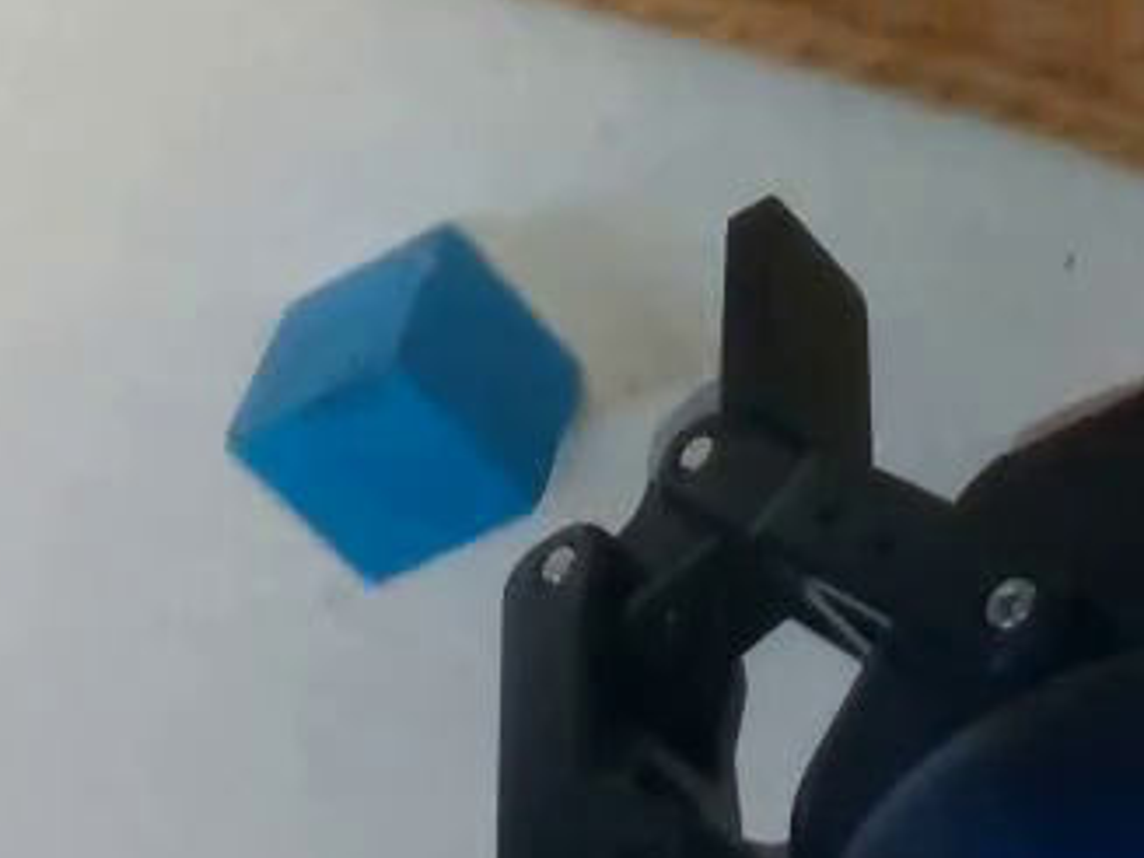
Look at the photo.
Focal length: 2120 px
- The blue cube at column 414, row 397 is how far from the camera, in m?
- Close to 0.438 m.
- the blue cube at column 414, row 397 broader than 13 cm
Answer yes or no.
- No.
